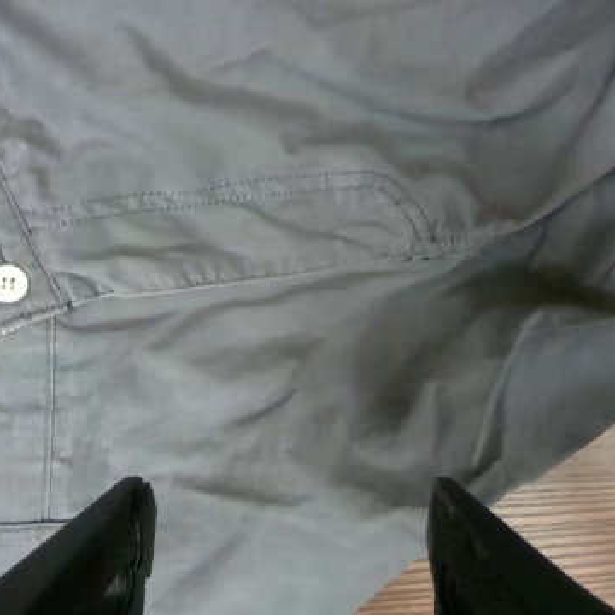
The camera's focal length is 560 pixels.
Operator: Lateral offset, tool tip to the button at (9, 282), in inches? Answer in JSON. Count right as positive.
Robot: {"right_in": -4.7}
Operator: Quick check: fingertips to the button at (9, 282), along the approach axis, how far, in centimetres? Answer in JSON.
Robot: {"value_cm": 14.3}
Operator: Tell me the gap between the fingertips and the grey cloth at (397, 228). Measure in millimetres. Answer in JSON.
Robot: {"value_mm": 193}
